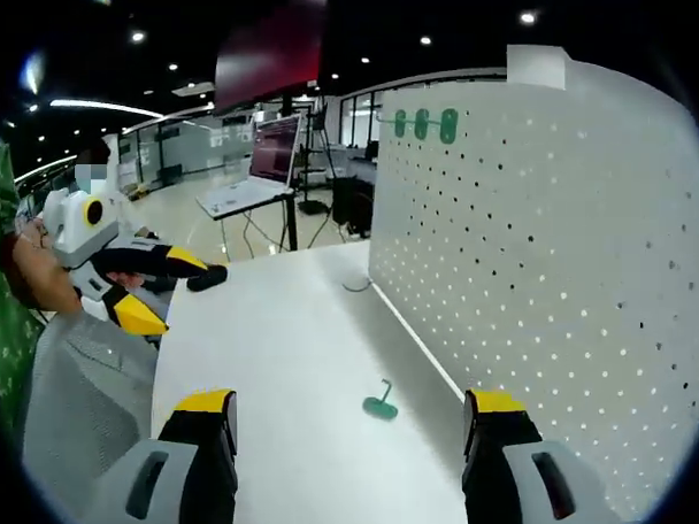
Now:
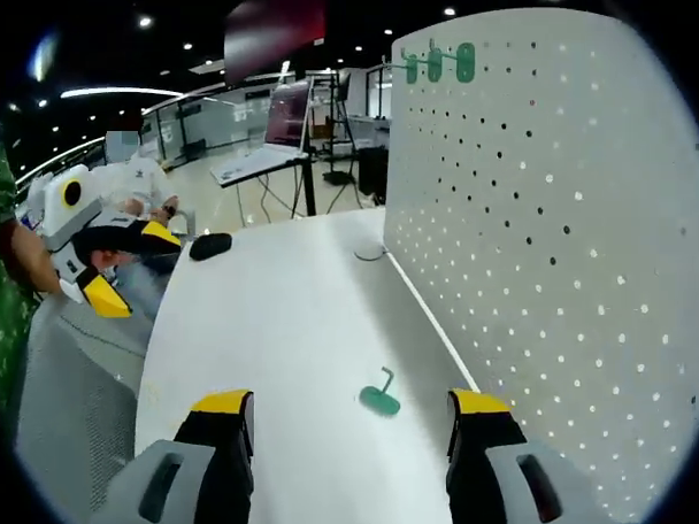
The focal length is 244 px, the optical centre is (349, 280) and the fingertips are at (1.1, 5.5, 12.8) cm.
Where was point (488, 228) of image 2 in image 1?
[463, 264]
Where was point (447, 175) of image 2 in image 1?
[428, 220]
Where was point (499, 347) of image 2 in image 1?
[489, 370]
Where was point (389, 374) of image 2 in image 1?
[388, 385]
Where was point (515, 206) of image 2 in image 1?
[485, 247]
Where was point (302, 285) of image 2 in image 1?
[299, 315]
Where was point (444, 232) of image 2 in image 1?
[425, 267]
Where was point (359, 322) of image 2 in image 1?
[351, 345]
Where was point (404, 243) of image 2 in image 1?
[388, 275]
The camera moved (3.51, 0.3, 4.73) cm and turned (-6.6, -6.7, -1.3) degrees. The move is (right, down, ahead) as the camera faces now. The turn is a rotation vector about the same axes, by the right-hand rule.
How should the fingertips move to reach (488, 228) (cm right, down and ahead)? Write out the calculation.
In image 1: (463, 264)
Lens distortion: too large to triangulate
Depth by eye ≈ 18.6 cm
Right of the camera ≈ 12.2 cm
Down from the camera ≈ -4.6 cm
Offset = (right, down, depth) − fingertips = (12.2, -4.6, 18.6) − (1.1, 5.5, 12.8) = (11.1, -10.1, 5.8) cm
Would the fingertips close on that exact spot? no
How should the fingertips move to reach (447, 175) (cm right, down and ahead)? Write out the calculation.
In image 1: (428, 220)
Lens distortion: too large to triangulate
Depth by eye ≈ 22.2 cm
Right of the camera ≈ 10.2 cm
Down from the camera ≈ -11.0 cm
Offset = (right, down, depth) − fingertips = (10.2, -11.0, 22.2) − (1.1, 5.5, 12.8) = (9.1, -16.5, 9.4) cm
Would the fingertips close on that exact spot? no
